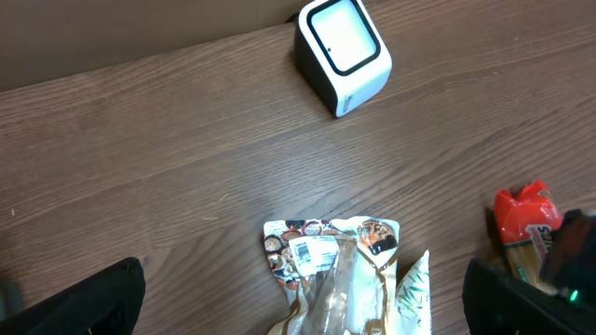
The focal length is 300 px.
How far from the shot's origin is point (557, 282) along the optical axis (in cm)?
19.7

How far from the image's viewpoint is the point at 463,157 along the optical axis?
40.9 centimetres

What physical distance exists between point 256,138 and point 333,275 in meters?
0.192

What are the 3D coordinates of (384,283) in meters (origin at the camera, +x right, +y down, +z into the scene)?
(0.091, 0.124, 0.325)

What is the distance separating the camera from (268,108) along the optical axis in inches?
15.83

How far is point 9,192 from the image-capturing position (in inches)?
13.52

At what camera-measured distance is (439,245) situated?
0.372 meters

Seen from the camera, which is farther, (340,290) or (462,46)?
(462,46)

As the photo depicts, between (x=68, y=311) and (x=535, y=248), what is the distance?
0.412 meters

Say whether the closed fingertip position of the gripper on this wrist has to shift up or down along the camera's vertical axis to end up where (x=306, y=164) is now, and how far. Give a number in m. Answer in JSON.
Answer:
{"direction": "up", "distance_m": 0.039}

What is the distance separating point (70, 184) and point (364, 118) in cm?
37.3

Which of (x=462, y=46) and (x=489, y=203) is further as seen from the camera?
(x=462, y=46)

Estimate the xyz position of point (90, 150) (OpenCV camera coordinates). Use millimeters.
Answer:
(-254, -22, 365)

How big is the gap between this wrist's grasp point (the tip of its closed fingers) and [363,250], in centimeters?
25.2

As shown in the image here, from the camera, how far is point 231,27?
41.5 centimetres

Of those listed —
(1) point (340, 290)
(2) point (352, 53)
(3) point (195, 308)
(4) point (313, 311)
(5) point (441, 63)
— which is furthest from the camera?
(5) point (441, 63)

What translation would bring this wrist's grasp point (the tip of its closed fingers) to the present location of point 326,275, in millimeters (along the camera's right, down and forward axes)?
(29, 77, 215)

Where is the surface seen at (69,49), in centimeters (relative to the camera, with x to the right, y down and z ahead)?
(-27.7, -14.3, 36.0)

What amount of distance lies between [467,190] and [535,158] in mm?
120

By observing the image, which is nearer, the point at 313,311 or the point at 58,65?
the point at 313,311

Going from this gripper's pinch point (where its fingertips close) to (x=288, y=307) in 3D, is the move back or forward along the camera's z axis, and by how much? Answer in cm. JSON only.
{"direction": "back", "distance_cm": 3.2}

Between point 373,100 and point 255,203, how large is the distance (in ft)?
0.702

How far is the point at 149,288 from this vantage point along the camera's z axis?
0.329 meters

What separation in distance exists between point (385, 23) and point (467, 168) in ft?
0.814

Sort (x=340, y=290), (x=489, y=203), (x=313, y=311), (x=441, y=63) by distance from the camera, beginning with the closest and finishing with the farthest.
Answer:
(x=313, y=311)
(x=340, y=290)
(x=489, y=203)
(x=441, y=63)

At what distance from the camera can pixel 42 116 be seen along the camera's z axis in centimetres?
37.1

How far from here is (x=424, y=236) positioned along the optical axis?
14.71 inches
